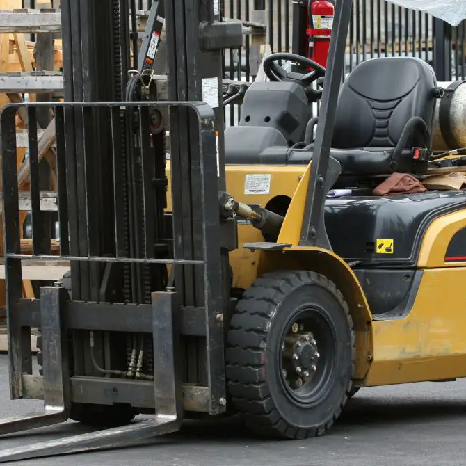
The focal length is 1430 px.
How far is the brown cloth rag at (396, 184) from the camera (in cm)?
862.5
